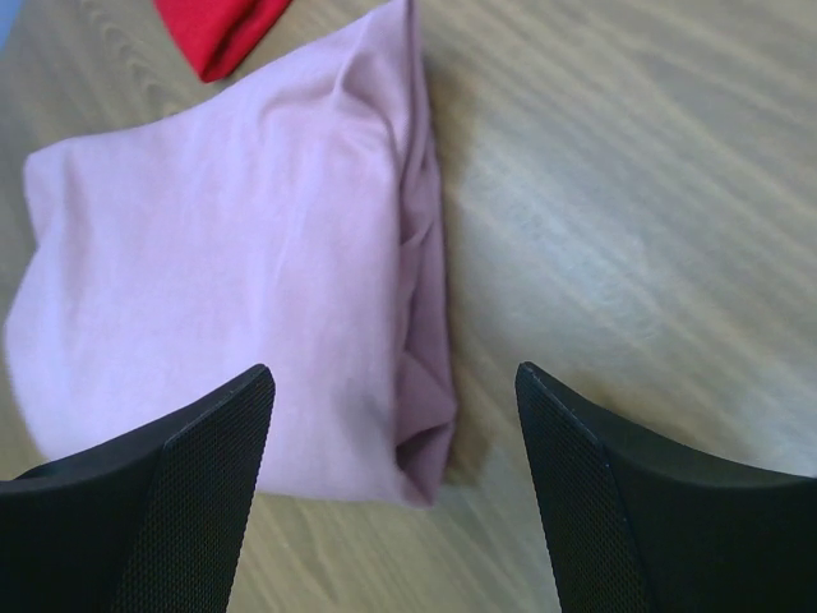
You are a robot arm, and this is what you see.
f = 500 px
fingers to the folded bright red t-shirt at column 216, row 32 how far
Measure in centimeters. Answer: About 22.4 centimeters
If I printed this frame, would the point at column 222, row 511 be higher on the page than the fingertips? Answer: No
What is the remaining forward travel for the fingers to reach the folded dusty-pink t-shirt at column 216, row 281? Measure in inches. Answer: About 3.2 inches
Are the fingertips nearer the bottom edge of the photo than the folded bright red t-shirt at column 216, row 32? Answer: Yes
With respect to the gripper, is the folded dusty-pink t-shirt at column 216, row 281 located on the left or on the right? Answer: Left
